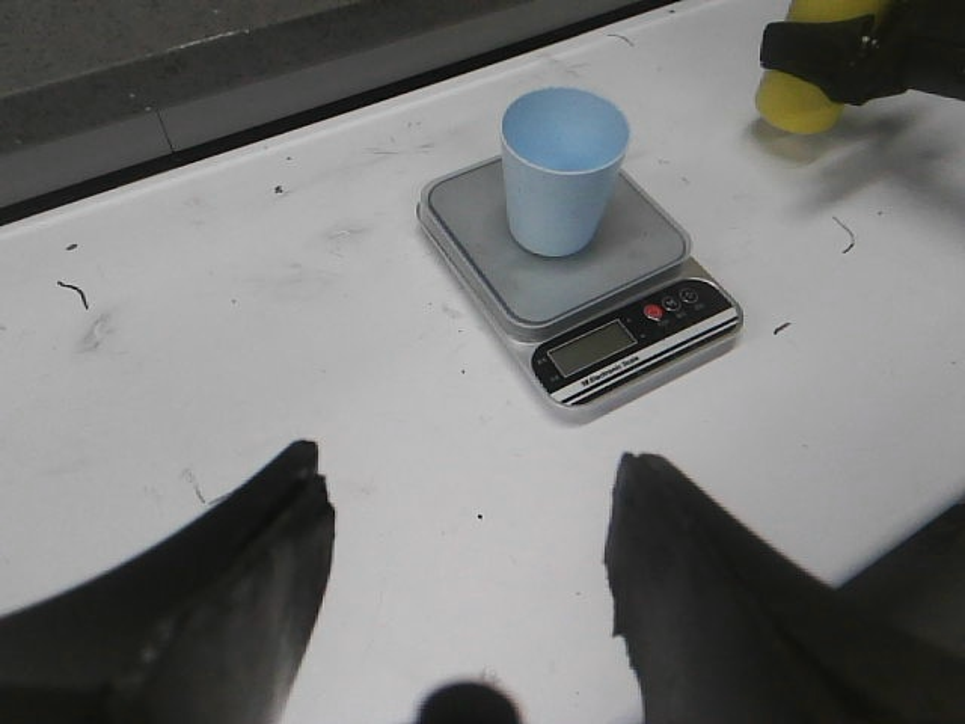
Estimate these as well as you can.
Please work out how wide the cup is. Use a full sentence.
The real width of the cup is roughly 2.6 inches.
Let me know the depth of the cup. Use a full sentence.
Relative to the camera, the cup sits at a depth of 18.2 inches.
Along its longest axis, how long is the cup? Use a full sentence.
In the real world, the longest dimension of the cup is about 4.0 inches.
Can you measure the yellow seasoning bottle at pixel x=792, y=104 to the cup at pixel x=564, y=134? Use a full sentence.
The distance separating the yellow seasoning bottle at pixel x=792, y=104 and the cup at pixel x=564, y=134 is roughly 8.1 inches.
